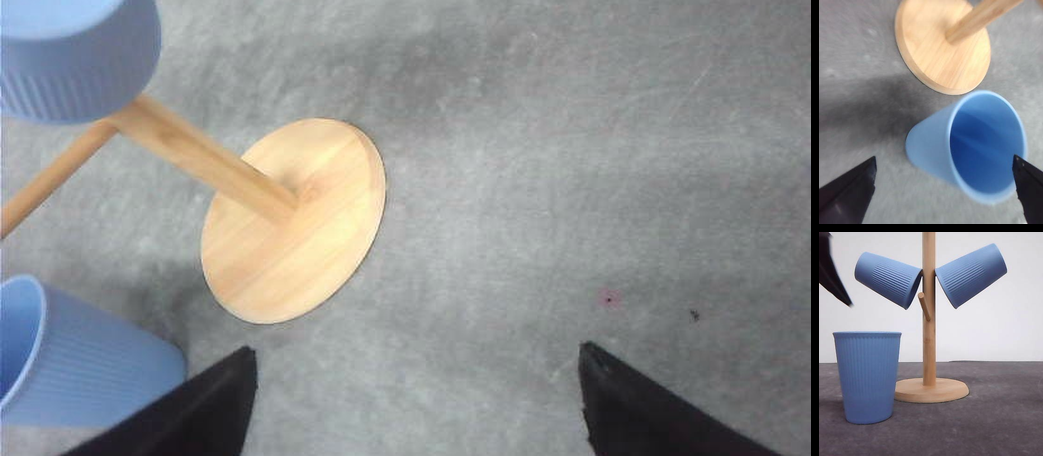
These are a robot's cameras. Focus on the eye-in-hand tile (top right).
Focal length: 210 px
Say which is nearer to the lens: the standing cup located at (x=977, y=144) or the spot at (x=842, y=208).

That's the spot at (x=842, y=208).

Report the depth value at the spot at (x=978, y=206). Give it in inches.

Somewhere near 11.1 in.

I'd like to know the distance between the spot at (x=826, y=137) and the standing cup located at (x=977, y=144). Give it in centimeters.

About 15.1 cm, straight-line.

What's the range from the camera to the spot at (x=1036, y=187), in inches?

It's 3.7 in away.

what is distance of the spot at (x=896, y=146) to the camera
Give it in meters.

The spot at (x=896, y=146) sits about 0.242 m away.

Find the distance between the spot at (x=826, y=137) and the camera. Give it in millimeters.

About 211 mm.

